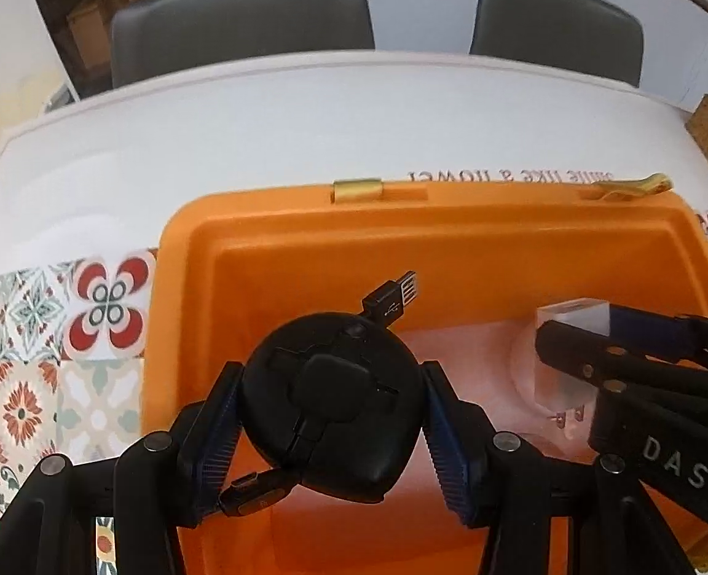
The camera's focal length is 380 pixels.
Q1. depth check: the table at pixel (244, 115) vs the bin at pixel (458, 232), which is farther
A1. the table

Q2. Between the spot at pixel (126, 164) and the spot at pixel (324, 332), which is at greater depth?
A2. the spot at pixel (126, 164)

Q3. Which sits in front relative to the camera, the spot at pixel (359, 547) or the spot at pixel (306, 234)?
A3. the spot at pixel (306, 234)

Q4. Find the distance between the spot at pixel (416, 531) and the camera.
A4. 203 millimeters

